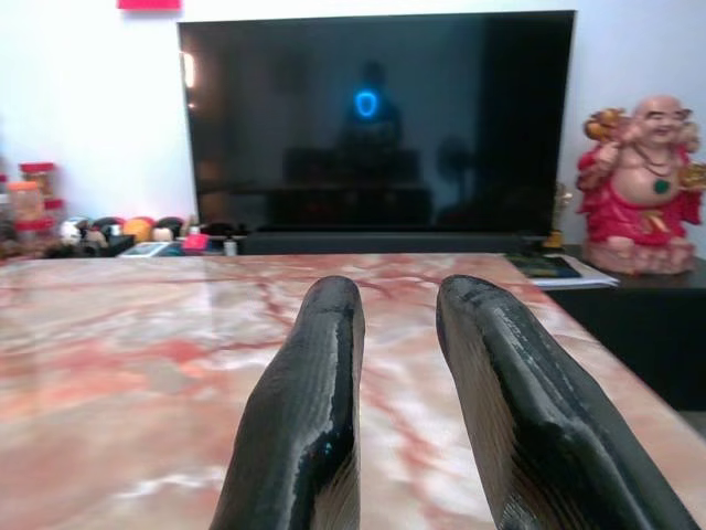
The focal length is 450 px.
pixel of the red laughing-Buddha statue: x=645, y=183
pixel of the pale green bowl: no pale green bowl visible
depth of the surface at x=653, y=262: 113.0 cm
